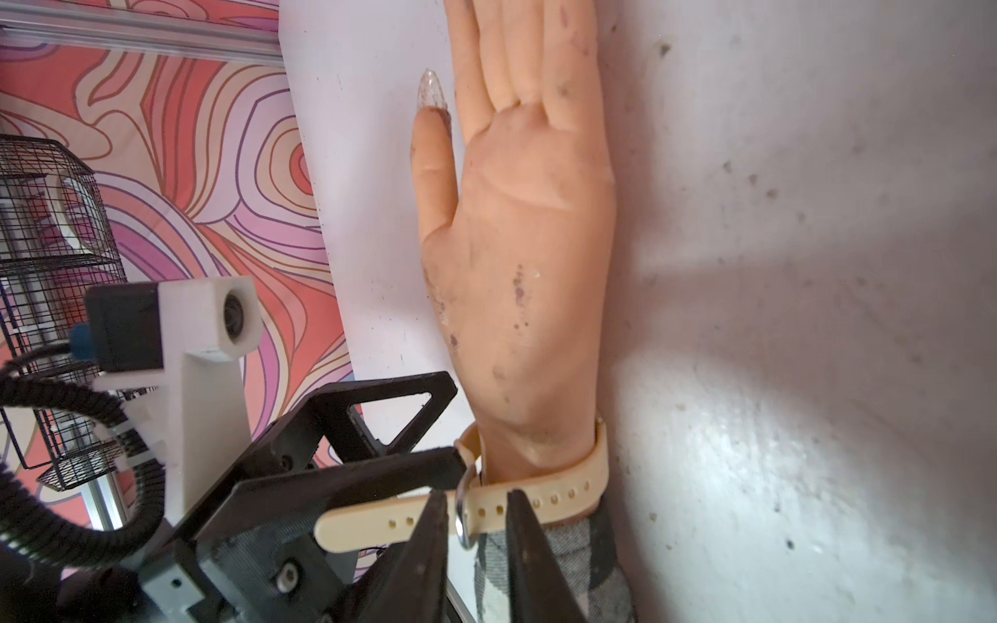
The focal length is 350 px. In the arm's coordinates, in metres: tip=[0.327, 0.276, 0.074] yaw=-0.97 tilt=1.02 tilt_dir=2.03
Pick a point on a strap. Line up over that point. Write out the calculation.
Strap: at (562, 494)
Spot straight below the gripper: (600, 446)
Offset right in the picture ~ 0.000 m
Offset up in the picture ~ -0.010 m
Picture right, in the arm's axes = (cos(yaw), sin(yaw)) = (cos(-0.97), sin(-0.97)) = (0.565, -0.825)
Picture up, in the arm's axes = (-sin(yaw), cos(yaw)) = (0.825, 0.565)
Move = offset right * picture right + offset up * picture up = 0.000 * (0.565, -0.825) + (-0.010) * (0.825, 0.565) = (-0.008, -0.006) m
Target = tip + move = (0.327, 0.276) + (-0.008, -0.006) = (0.319, 0.270) m
Length of the move = sqrt((-0.008)**2 + (-0.006)**2) = 0.010 m
Lined up already (within 0.02 m)? 0.010 < 0.02, so yes
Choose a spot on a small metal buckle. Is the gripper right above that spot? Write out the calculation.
Small metal buckle: at (465, 537)
Spot straight below the gripper: (600, 446)
Offset right in the picture ~ -0.009 m
Offset up in the picture ~ -0.019 m
Picture right, in the arm's axes = (cos(yaw), sin(yaw)) = (cos(-0.97), sin(-0.97)) = (0.565, -0.825)
Picture up, in the arm's axes = (-sin(yaw), cos(yaw)) = (0.825, 0.565)
Move = offset right * picture right + offset up * picture up = -0.009 * (0.565, -0.825) + (-0.019) * (0.825, 0.565) = (-0.021, -0.003) m
Target = tip + move = (0.327, 0.276) + (-0.021, -0.003) = (0.306, 0.273) m
Length of the move = sqrt((-0.021)**2 + (-0.003)**2) = 0.021 m
Lined up (within 0.02 m)? 0.021 >= 0.02, so no
